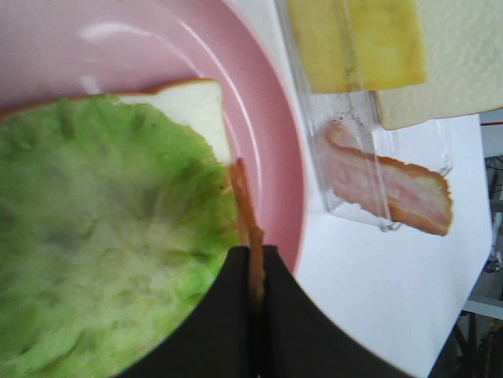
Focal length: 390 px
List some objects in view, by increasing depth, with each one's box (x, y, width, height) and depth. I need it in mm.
- green lettuce leaf: [0, 95, 238, 283], 150 mm
- pink plate: [0, 0, 305, 269], 153 mm
- white bread slice: [119, 79, 112, 86], 180 mm
- bacon slice: [320, 121, 133, 114], 233 mm
- yellow cheese slice: [287, 0, 140, 93], 233 mm
- white bread slice: [376, 0, 127, 130], 286 mm
- clear plastic container: [276, 0, 177, 231], 352 mm

